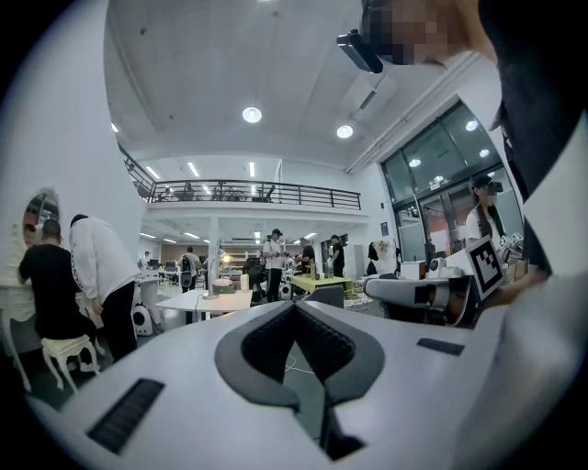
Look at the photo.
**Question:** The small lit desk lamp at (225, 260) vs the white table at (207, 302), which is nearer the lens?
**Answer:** The white table.

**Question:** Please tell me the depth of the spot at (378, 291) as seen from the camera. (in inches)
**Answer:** 5.9 inches.

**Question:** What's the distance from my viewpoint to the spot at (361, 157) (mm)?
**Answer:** 4552 millimeters.

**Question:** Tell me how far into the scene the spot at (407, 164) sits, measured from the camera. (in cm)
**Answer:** 347.6 centimeters.

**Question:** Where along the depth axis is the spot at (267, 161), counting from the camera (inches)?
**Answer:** 230.0 inches.

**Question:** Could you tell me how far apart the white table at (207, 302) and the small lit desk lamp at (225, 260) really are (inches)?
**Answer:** 15.6 inches.

